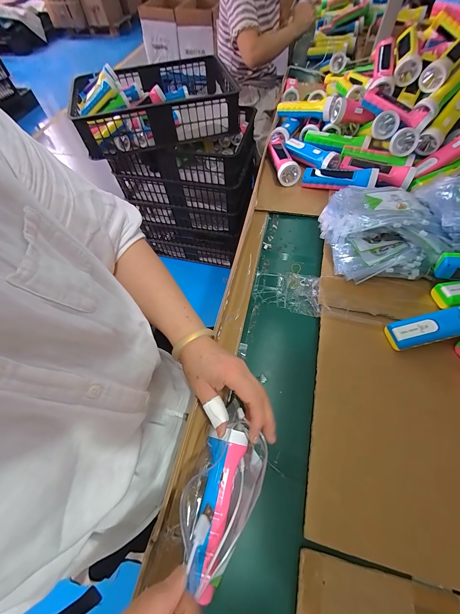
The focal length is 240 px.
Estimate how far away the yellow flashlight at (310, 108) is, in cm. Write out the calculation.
Edges: (276, 112), (332, 108)
Real size ≈ 16.3 cm
Size in the image = √((332 − 276)² + (112 − 108)²) = 56 px
Distance = focal length × real size / size in the image = 240 × 16.3 / 56 = 69.9 cm
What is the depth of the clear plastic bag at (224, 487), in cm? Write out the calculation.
Edges: (232, 394), (205, 606)
Real size ≈ 25.2 cm
Size in the image = √((232 − 205)² + (606 − 394)²) = 214 px
Distance = focal length × real size / size in the image = 240 × 25.2 / 214 = 28.3 cm
